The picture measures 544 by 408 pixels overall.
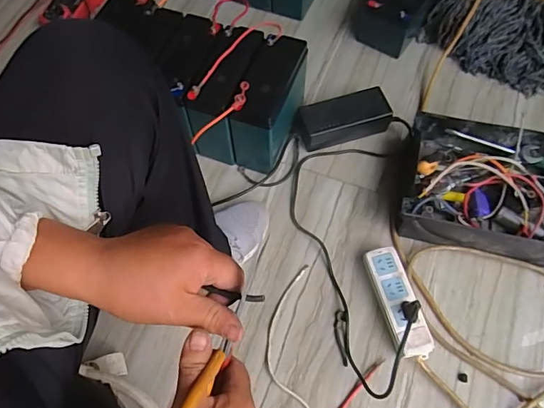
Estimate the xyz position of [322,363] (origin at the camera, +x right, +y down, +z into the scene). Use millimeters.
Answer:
(79, 249, 686)

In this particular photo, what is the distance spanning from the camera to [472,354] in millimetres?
691

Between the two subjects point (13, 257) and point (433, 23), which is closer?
point (13, 257)

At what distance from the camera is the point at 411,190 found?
807 mm

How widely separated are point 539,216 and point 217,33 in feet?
2.104

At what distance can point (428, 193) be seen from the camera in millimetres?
789

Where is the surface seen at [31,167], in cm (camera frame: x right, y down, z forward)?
(-18.5, -2.8, 33.3)

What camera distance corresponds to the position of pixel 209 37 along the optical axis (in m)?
0.783

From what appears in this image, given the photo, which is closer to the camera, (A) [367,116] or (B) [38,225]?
(B) [38,225]

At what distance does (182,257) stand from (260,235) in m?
0.457

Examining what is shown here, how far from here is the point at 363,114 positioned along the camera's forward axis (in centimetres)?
84.6

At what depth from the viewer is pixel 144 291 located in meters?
0.305

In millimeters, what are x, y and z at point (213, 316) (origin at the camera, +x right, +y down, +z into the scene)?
(-43, 83, 323)

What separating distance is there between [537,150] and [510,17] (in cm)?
31.5

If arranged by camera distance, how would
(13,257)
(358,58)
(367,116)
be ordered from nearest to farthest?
(13,257) < (367,116) < (358,58)

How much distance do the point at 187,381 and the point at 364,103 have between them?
678mm

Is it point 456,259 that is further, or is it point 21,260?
point 456,259

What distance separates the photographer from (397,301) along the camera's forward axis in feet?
2.297

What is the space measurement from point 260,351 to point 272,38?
525 millimetres

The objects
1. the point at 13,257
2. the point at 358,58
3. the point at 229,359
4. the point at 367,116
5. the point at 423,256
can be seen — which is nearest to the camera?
the point at 13,257

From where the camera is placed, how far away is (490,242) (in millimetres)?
720

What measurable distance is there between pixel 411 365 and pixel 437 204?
277mm

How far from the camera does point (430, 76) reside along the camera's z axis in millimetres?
950
